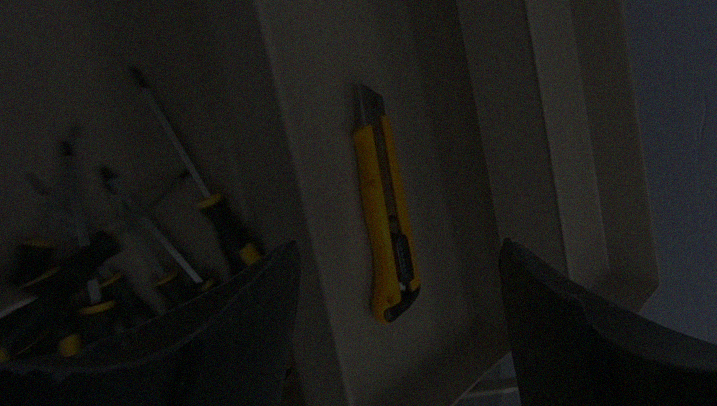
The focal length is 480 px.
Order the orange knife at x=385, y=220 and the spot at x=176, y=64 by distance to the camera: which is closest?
The orange knife at x=385, y=220.
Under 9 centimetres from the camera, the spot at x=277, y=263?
No.
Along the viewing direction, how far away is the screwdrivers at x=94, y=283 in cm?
30.7 centimetres.
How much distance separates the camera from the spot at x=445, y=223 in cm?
36.0 centimetres.
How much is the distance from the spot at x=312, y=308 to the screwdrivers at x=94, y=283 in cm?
14.9 centimetres.
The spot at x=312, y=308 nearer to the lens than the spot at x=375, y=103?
Yes.
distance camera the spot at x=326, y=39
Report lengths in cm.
28.9 centimetres.
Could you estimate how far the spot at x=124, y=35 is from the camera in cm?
33.1 centimetres.
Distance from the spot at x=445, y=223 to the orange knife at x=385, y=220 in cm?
8.2 centimetres.
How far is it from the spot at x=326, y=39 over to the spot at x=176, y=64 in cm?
12.6 centimetres.
